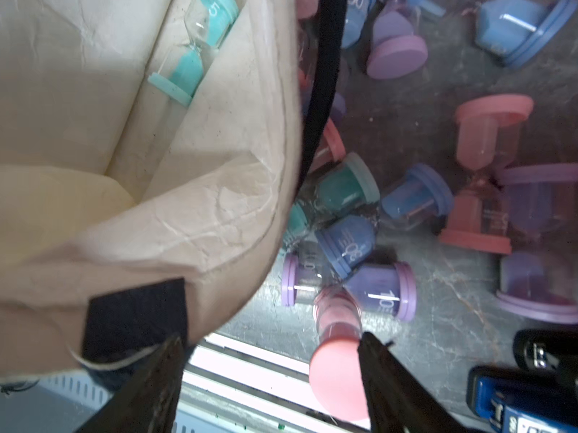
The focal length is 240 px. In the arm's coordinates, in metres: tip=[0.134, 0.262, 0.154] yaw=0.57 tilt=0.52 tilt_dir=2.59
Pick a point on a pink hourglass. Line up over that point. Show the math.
Pink hourglass: at (336, 348)
Spot straight below the gripper: (304, 271)
Offset right in the picture ≈ 0.026 m
Offset up in the picture ≈ -0.020 m
Picture right, in the arm's axes = (cos(yaw), sin(yaw)) = (cos(0.57), sin(0.57)) = (0.842, 0.540)
Picture up, in the arm's axes = (-sin(yaw), cos(yaw)) = (-0.540, 0.842)
Move = offset right * picture right + offset up * picture up = 0.026 * (0.842, 0.540) + (-0.020) * (-0.540, 0.842) = (0.033, -0.003) m
New position = tip + move = (0.134, 0.262) + (0.033, -0.003) = (0.167, 0.259) m
Distance to move = sqrt(0.033^2 + (-0.003)^2) = 0.033 m
Lined up to begin with (within 0.02 m)? 0.033 >= 0.02, so no
